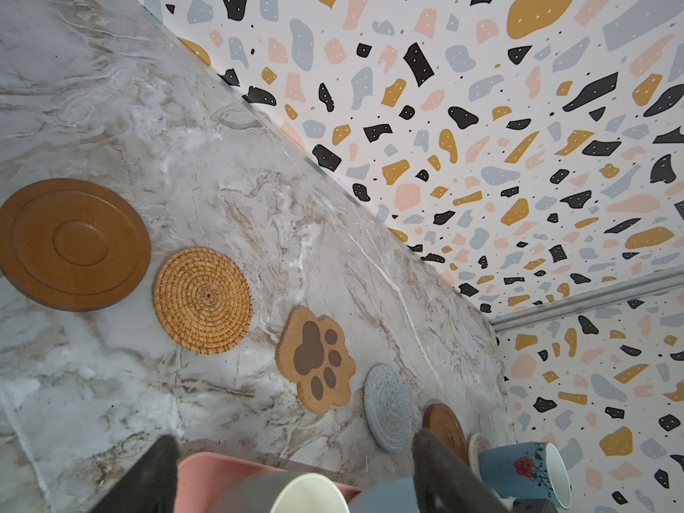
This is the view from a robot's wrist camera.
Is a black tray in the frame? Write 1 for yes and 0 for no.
0

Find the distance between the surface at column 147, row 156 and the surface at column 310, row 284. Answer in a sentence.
They're about 24.6 cm apart.

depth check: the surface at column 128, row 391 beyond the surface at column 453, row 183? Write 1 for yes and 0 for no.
0

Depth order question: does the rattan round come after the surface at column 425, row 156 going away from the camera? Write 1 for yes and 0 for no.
0

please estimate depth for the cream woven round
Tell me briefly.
Somewhere near 58.1 cm.

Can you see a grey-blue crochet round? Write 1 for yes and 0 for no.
1

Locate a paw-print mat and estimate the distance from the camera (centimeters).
column 314, row 361, 37.9 cm

